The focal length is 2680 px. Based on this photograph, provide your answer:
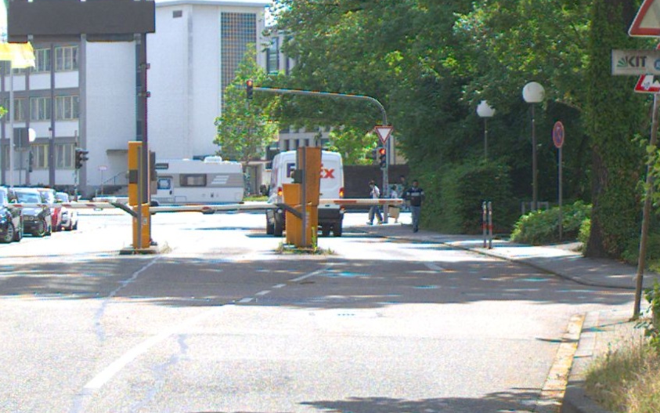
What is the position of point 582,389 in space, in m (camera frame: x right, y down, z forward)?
(1.87, 1.34, 19.95)

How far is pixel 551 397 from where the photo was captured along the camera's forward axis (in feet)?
62.5

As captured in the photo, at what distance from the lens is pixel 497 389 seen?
64.7ft

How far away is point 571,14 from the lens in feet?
212

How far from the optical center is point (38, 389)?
1922 cm

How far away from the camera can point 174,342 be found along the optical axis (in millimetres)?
24631

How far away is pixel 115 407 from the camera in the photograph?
58.1 ft

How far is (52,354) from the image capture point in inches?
893

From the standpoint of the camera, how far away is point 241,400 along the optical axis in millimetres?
18400

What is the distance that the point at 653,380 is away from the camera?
17656 millimetres
